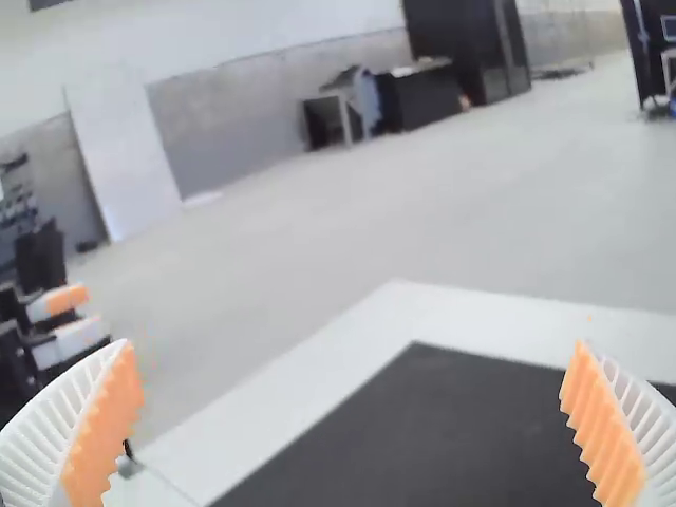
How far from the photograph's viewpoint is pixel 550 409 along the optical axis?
2.726ft

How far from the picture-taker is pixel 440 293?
132.7cm

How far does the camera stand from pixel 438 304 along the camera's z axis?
1272 mm

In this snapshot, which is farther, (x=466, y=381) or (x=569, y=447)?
(x=466, y=381)

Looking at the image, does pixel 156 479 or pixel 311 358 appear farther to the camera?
pixel 311 358

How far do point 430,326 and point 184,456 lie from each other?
562mm

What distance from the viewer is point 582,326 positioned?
3.409 feet

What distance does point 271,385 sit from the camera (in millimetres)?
1102

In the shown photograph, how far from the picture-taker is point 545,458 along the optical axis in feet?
2.390

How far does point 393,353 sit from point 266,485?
0.406 metres

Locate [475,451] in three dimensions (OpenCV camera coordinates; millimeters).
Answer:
(188, 269, 788)

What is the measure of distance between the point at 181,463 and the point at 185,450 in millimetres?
38

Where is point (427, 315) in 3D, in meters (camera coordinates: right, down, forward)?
(0.174, 0.105, 1.238)

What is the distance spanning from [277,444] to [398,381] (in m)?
0.245

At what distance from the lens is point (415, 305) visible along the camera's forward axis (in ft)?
4.254

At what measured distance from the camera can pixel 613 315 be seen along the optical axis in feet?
3.443

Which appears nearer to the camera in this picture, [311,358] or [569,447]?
[569,447]
